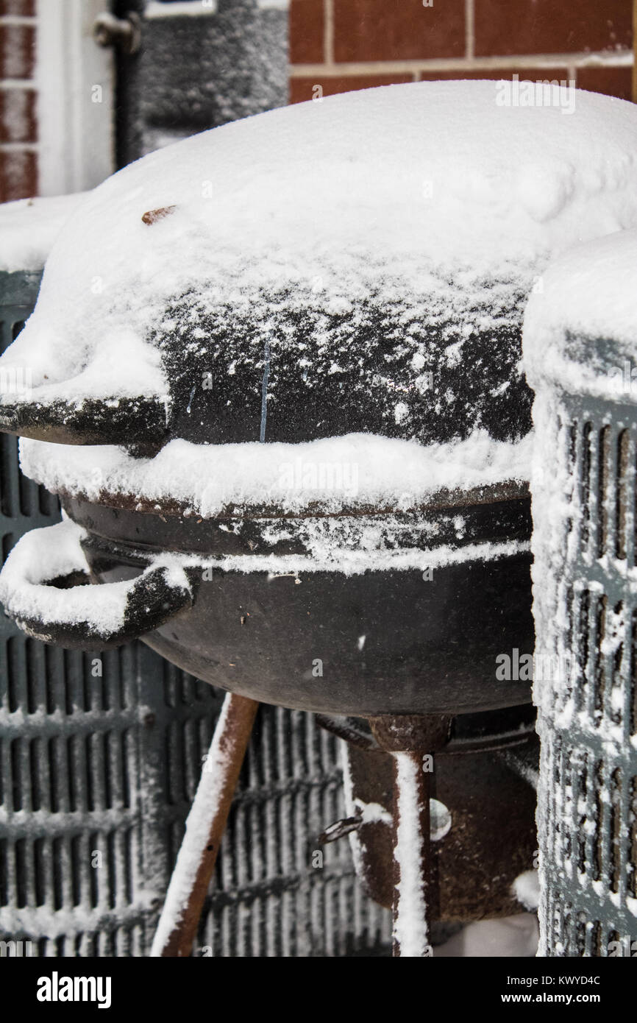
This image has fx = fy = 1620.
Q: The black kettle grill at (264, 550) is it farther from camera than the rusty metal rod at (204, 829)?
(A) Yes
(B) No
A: (B)
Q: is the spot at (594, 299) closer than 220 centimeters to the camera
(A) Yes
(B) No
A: (A)
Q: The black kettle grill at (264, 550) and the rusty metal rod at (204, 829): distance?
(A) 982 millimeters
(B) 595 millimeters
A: (B)
